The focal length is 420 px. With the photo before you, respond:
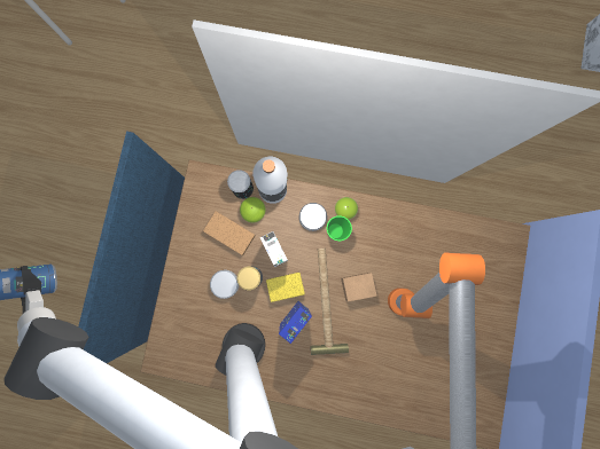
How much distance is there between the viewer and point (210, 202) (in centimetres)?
128.7

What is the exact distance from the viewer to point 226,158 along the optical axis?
2191 millimetres

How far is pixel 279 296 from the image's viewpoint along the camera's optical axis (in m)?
1.23

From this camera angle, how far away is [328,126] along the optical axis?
169.2 cm

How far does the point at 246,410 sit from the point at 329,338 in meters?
0.59

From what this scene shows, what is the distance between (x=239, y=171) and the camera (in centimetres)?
117.7

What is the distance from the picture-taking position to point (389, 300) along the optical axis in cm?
124.9

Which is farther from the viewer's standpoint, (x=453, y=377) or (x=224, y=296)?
(x=224, y=296)

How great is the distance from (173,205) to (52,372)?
41.77 inches

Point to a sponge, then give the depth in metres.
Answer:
[285, 286], 1.229 metres

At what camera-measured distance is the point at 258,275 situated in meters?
1.15

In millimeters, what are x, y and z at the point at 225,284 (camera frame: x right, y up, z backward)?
(-223, -179, -1229)

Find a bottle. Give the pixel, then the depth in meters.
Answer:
(271,179), 1.028 meters

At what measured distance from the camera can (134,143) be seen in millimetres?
1156

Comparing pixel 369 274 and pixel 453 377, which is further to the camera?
pixel 369 274

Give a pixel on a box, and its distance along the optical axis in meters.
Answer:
[294, 322], 1.069 meters

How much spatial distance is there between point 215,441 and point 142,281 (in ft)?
3.39

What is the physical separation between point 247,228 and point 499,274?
77.5 cm

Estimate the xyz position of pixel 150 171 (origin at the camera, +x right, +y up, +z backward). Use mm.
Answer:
(-485, 174, -1321)

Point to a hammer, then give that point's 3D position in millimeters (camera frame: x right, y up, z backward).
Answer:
(326,313), at (77, -262, -1241)

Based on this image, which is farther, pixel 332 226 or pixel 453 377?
pixel 332 226
